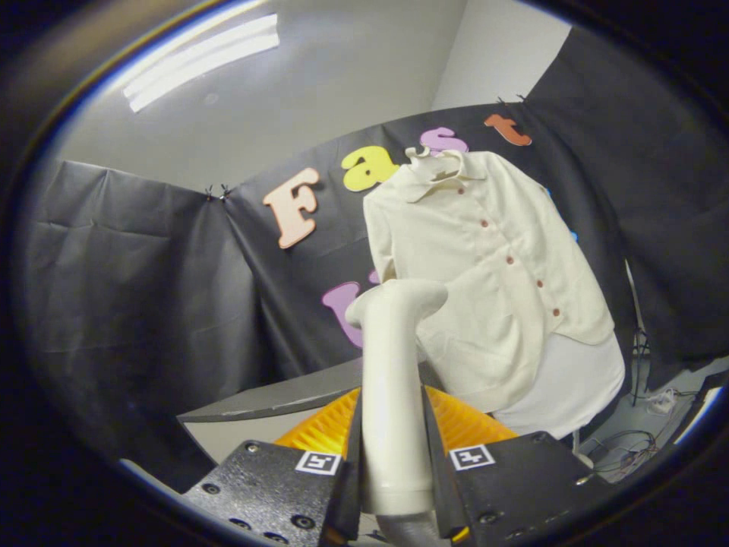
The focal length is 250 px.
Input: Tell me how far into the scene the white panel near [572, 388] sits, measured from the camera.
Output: About 30.3 cm.
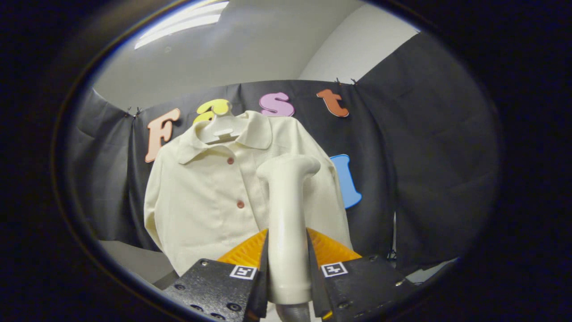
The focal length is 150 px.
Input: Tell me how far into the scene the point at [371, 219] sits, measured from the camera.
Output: About 62.4 cm.
